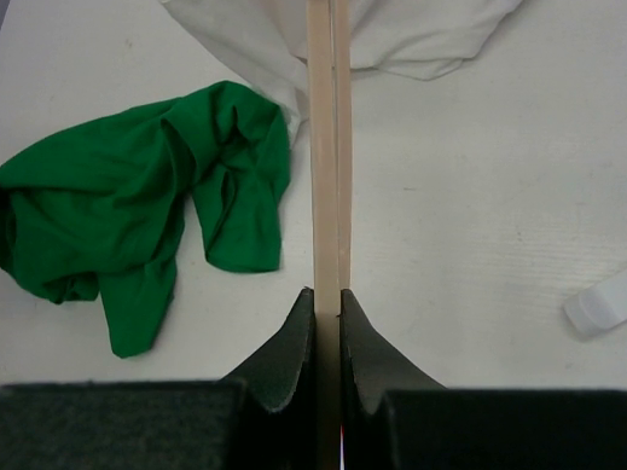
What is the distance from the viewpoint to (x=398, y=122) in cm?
42.6

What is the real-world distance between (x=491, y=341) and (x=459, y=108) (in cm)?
19.7

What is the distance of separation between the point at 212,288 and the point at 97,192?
15.5cm

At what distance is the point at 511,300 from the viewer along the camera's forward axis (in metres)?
0.352

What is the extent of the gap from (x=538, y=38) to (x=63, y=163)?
0.462m

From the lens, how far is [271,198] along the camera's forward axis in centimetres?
45.1

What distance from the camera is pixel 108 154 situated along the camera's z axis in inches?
19.27

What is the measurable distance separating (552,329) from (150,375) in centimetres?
37.2

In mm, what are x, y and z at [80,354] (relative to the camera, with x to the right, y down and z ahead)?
(-254, 131, 528)

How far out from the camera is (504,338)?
34.8 centimetres

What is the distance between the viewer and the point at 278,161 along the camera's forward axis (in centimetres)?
45.2

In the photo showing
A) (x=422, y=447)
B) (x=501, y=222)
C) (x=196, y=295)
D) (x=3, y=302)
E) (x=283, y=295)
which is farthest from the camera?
(x=3, y=302)

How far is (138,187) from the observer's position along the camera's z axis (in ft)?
1.564

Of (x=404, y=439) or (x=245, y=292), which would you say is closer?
(x=404, y=439)

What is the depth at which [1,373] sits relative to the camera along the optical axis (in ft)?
1.887

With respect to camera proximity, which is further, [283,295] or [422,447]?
[283,295]

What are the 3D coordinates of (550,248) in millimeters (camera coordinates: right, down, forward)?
(178, 10, 348)

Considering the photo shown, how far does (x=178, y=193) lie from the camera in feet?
1.603

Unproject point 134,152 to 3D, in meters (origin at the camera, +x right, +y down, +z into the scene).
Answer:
(-0.181, -0.084, 0.488)

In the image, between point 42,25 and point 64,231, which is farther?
point 42,25

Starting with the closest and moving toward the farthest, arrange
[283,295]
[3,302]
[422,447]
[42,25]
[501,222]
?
[422,447] < [501,222] < [283,295] < [3,302] < [42,25]

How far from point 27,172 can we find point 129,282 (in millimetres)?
149

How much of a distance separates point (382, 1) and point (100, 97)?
15.31 inches
